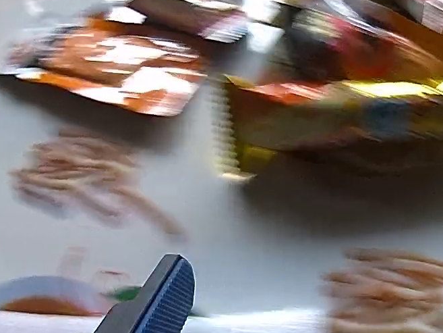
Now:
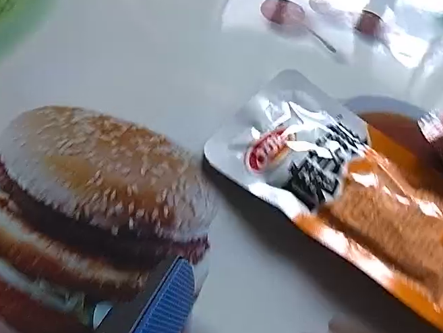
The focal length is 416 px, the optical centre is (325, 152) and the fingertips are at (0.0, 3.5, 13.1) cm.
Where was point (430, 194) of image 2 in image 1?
[128, 36]
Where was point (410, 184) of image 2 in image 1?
[111, 36]
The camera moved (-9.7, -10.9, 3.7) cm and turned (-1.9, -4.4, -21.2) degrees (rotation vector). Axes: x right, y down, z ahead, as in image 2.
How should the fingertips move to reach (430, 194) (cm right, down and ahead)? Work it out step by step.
Same point in image 1: (128, 36)
Lens distortion: too large to triangulate
Depth ≈ 15.1 cm
Right of the camera = (x - centre x) · depth / focal length = (430 - 325) · 15.1 / 416 = 3.8 cm
Down from the camera = (y - centre y) · depth / focal length = (194 - 152) · 15.1 / 416 = 1.5 cm
Offset = (right, down, depth) - fingertips = (3.8, 1.5, 15.1) - (0.0, 3.5, 13.1) = (3.8, -2.0, 2.0) cm
Would the fingertips close on that exact spot? no
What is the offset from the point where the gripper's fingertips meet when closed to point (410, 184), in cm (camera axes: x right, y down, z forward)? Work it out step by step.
Same point in image 1: (111, 36)
Lens distortion: too large to triangulate
Depth ≈ 15.0 cm
Right of the camera = (x - centre x) · depth / focal length = (410 - 325) · 15.0 / 416 = 3.1 cm
Down from the camera = (y - centre y) · depth / focal length = (184 - 152) · 15.0 / 416 = 1.2 cm
Offset = (right, down, depth) - fingertips = (3.1, 1.2, 15.0) - (0.0, 3.5, 13.1) = (3.1, -2.3, 1.9) cm
Would the fingertips close on that exact spot? no
